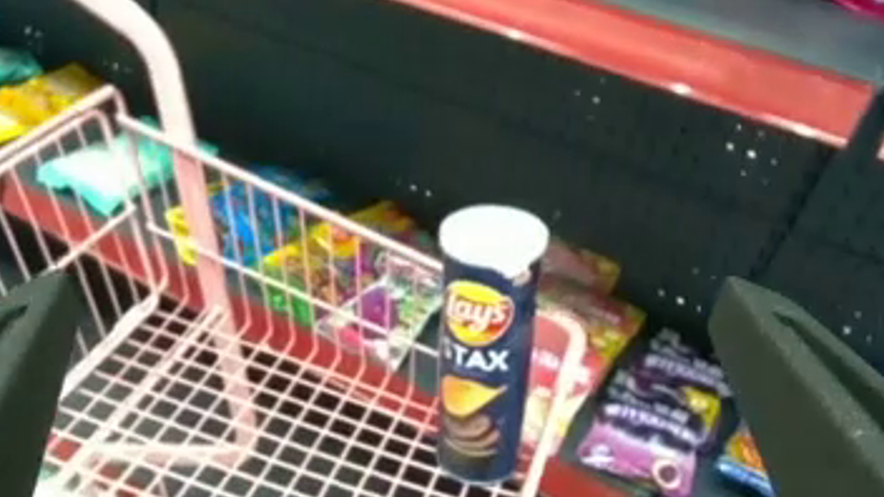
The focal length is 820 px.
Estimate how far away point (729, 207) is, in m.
0.875
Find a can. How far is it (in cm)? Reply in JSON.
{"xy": [485, 352], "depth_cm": 54.7}
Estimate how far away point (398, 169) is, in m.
1.063
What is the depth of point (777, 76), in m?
0.525
